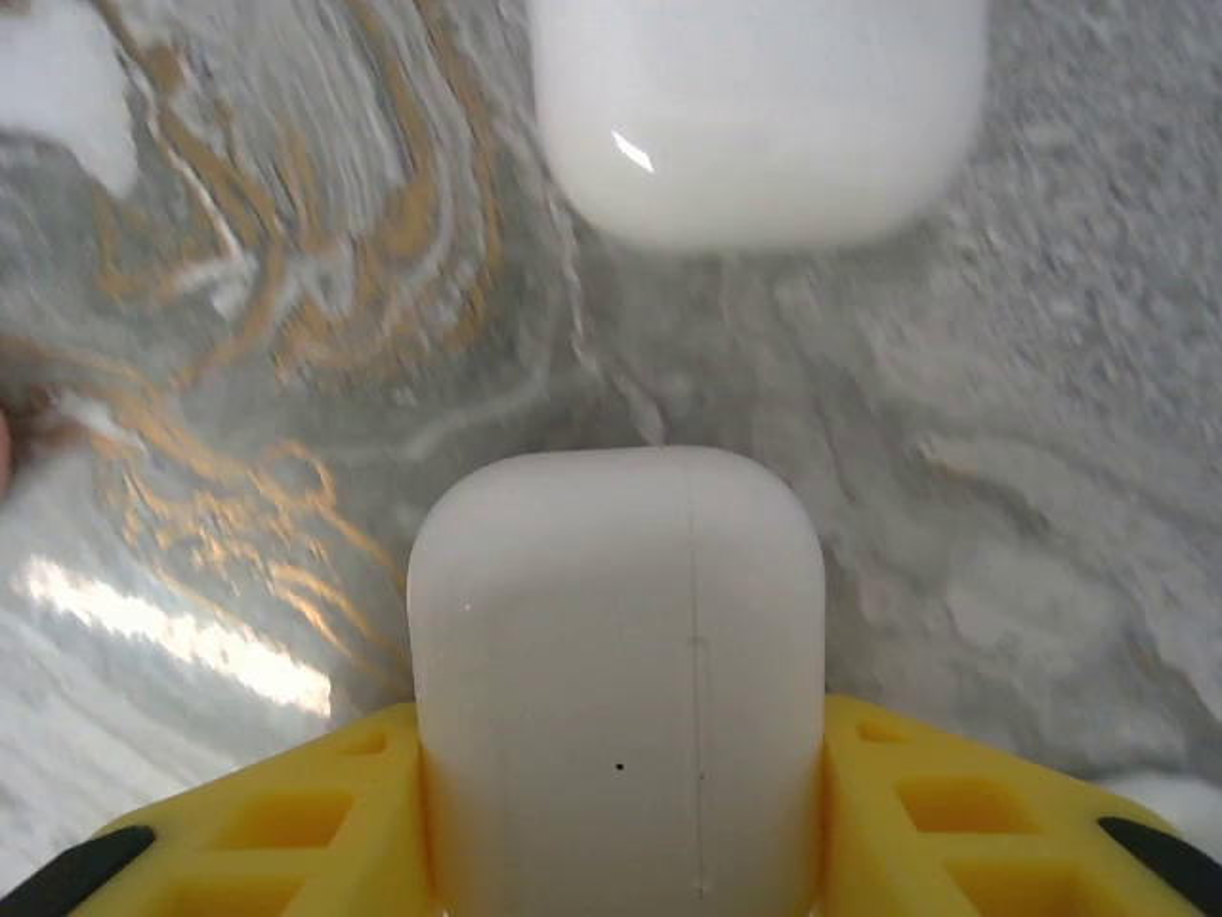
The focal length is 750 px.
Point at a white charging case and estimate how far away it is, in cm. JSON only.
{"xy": [617, 606], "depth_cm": 7.5}
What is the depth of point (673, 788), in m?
0.076
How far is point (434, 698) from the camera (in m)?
0.078
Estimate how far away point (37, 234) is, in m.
0.085
